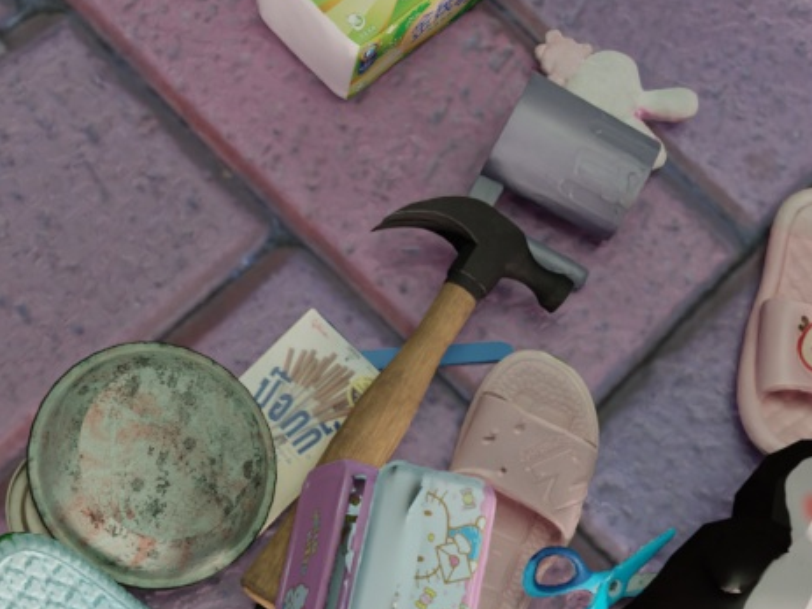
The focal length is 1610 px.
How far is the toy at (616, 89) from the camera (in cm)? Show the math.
Edge pixels: (543, 37), (693, 117)
Actual size ≈ 12.5 cm
Apparent size = √((693 - 543)² + (117 - 37)²) = 170 px
Distance = focal length · actual size / apparent size = 1610 · 12.5 / 170 = 118.4 cm
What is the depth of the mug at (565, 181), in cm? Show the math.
Edge pixels: (628, 123), (544, 268)
Actual size ≈ 11.8 cm
Apparent size = √((628 - 544)² + (268 - 123)²) = 168 px
Distance = focal length · actual size / apparent size = 1610 · 11.8 / 168 = 113.1 cm
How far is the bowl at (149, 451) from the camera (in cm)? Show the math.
Edge pixels: (22, 465), (276, 465)
Actual size ≈ 15.6 cm
Apparent size = 276 - 22 = 254 px
Distance = focal length · actual size / apparent size = 1610 · 15.6 / 254 = 98.9 cm
